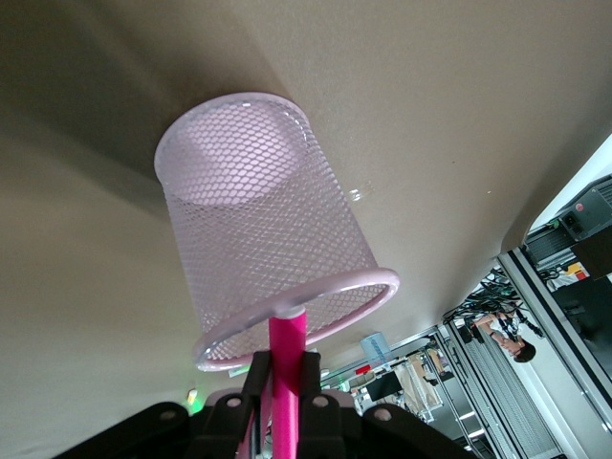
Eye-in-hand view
| depth of the barrel @ column 266, row 220 | 0.139 metres |
| distance between the spot at pixel column 120, row 145 and the barrel @ column 266, row 220 | 0.079 metres |
| true distance the spot at pixel column 316, row 369 to the spot at pixel column 475, row 172 | 0.273 metres |
| range to the spot at pixel column 475, row 172 | 0.343 metres |
| the spot at pixel column 461, row 218 depth | 0.454 metres |
| dist the spot at pixel column 234, row 70 to the spot at pixel column 278, row 335 | 0.108 metres |
| est. distance the spot at pixel column 461, row 218 to the spot at pixel column 240, row 111 | 0.366 metres |
